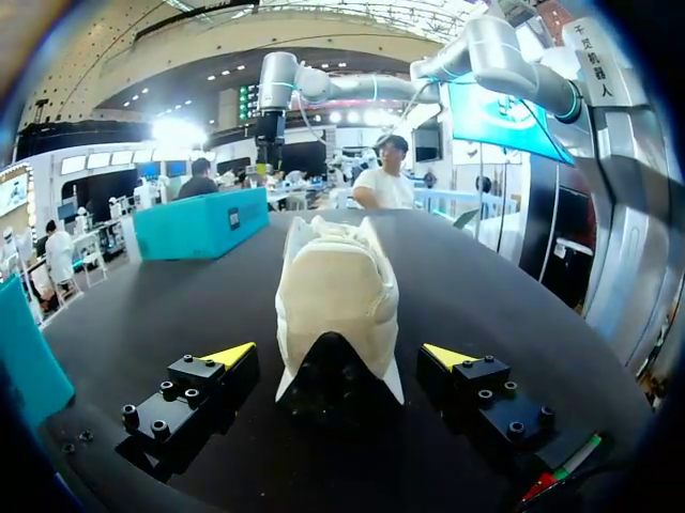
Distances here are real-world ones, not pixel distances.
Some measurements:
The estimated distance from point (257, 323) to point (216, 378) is 191 millimeters.
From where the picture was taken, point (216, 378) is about 64 millimeters away.
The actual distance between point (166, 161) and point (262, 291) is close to 6953 millimeters.
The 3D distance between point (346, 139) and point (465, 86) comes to 5636 millimeters.
